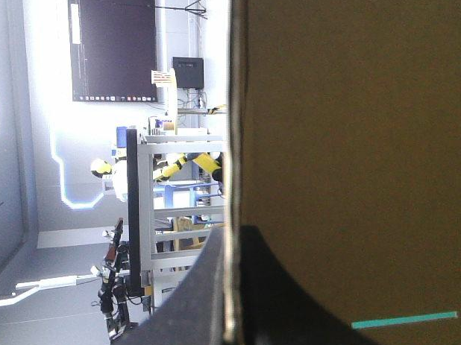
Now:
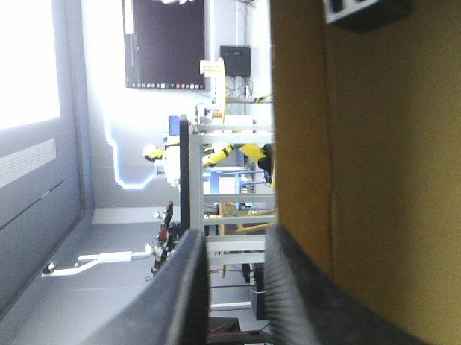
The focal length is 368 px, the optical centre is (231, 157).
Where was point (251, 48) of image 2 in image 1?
[204, 60]
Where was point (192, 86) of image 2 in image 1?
[143, 98]
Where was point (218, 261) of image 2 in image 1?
[172, 278]
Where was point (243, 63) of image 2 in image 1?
[196, 75]
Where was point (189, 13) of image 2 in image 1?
[140, 24]
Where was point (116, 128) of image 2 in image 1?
[63, 144]
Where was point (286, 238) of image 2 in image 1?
on the gripper
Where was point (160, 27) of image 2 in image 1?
[109, 38]
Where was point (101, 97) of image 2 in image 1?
[46, 110]
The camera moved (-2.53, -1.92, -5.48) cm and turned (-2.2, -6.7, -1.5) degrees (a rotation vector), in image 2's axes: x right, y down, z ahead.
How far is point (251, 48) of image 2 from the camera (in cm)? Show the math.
In image 1: (204, 60)
Lens distortion: small
With the camera's turn undone = (204, 60) rotated by (2.2, 6.7, 1.5) degrees = (250, 45)
Shift in y = 45 - 48 = -3 px, too small to triangulate
Estimated depth ~ 570.2 cm
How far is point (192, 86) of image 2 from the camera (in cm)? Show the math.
In image 1: (143, 98)
Lens distortion: small
With the camera's turn undone = (143, 98) rotated by (2.2, 6.7, 1.5) degrees = (189, 83)
Shift in x = 189 - 192 = -3 px, too small to triangulate
Estimated depth ~ 580.1 cm
